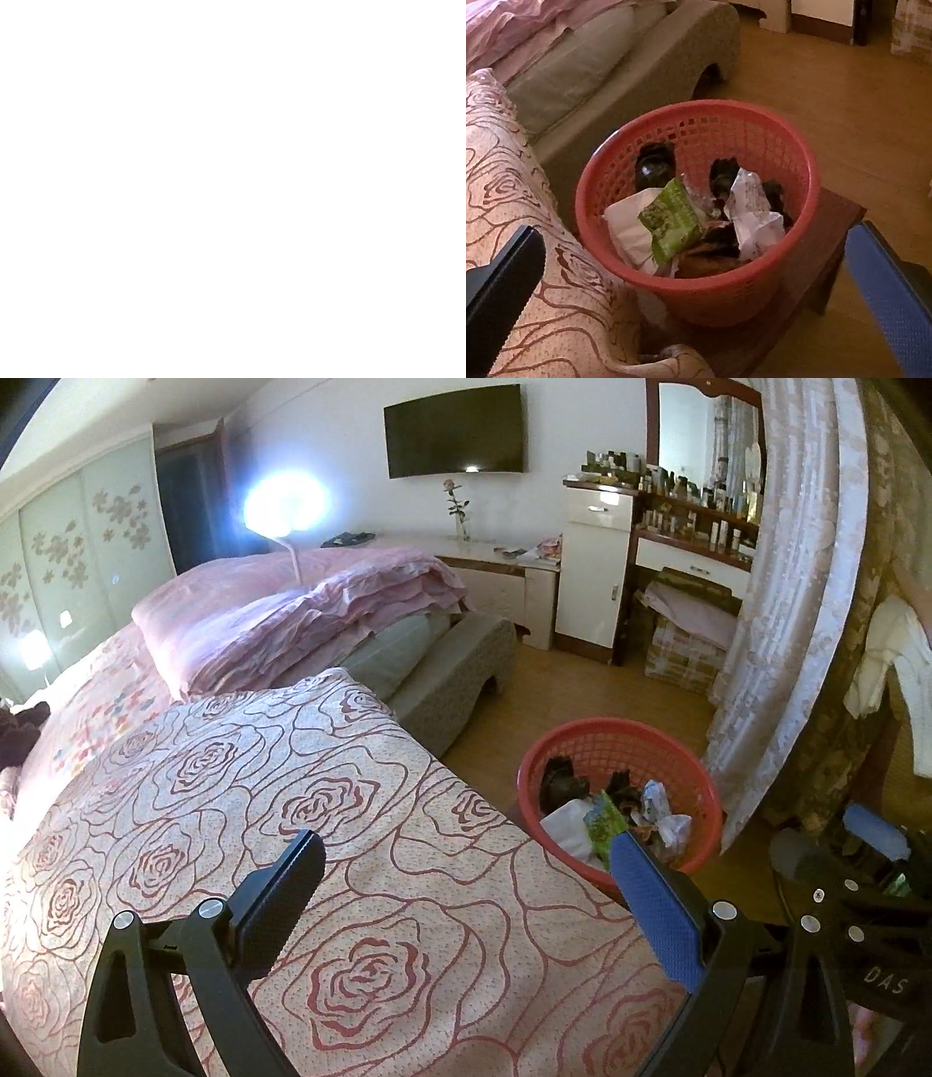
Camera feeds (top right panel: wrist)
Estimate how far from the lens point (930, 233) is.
78.5 cm
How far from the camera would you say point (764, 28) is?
153.4 cm
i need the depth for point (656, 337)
40.0 cm
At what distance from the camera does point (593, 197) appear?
33.2 cm
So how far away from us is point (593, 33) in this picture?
87.0 cm
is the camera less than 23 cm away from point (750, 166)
no
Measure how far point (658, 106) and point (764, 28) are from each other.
79.1 cm
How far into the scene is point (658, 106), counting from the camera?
104.7 cm
